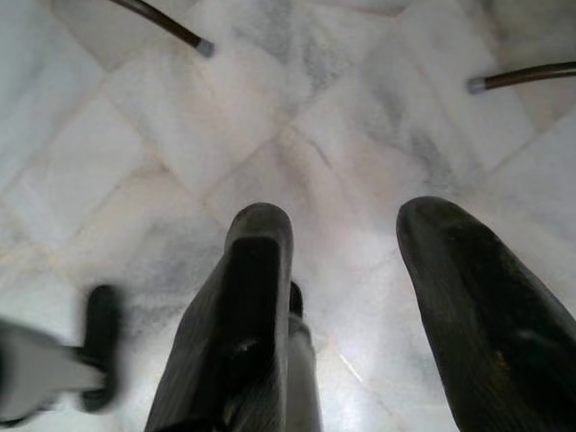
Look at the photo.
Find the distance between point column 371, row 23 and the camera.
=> Point column 371, row 23 sits about 0.650 meters away.
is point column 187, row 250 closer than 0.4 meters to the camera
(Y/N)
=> N
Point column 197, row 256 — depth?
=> That's 0.640 meters.
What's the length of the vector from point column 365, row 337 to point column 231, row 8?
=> Just about 0.587 meters.
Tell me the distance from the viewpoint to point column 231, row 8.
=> About 0.664 meters from the camera.
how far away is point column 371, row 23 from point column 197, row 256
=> Around 0.482 meters.
